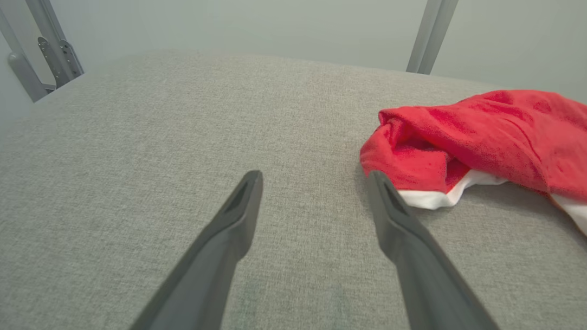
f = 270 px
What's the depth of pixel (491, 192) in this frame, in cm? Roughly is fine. Approximately 19 cm
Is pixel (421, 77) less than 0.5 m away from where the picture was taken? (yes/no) Yes
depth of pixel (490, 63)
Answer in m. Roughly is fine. Approximately 0.60 m
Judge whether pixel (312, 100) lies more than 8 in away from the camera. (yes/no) Yes
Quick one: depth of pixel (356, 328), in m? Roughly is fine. Approximately 0.13 m
